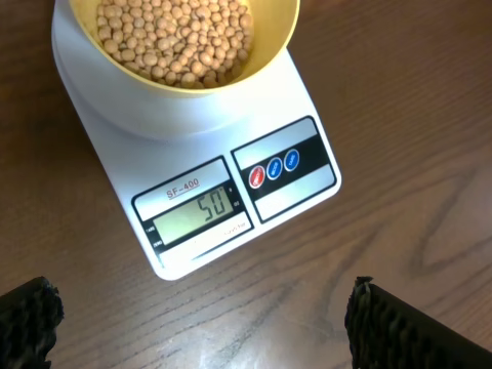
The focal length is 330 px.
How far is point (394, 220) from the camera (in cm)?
27.3
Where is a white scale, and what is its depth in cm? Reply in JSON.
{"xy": [215, 180], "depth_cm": 22.5}
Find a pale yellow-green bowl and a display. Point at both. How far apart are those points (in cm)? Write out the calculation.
Pale yellow-green bowl: at (270, 15), depth ~ 20.0 cm
Display: at (208, 206), depth ~ 22.5 cm
Gap across the image ~ 12.2 cm
Depth gap = 22.5 - 20.0 = 2.5 cm
Distance = sqrt(gap across the image**2 + depth gap**2) = sqrt(12.2**2 + 2.5**2) = 12.5 cm
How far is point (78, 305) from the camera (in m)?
0.221
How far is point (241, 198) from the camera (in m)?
0.230
